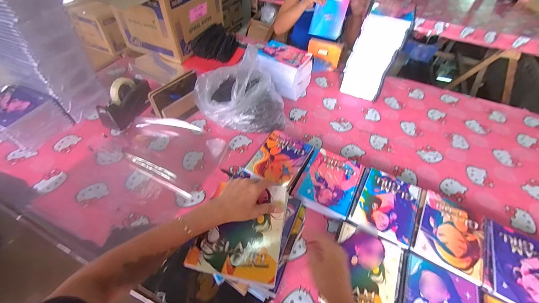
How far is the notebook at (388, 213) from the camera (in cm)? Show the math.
Opposite edges: (357, 198), (415, 224)
Physical size: about 17.5 cm
Size in pixels = sqrt((415 - 357)^2 + (224 - 198)^2) = 64 px
Focal length: about 240 px
Distance = focal length * physical size / size in pixels = 240 * 17.5 / 64 = 65.6 cm
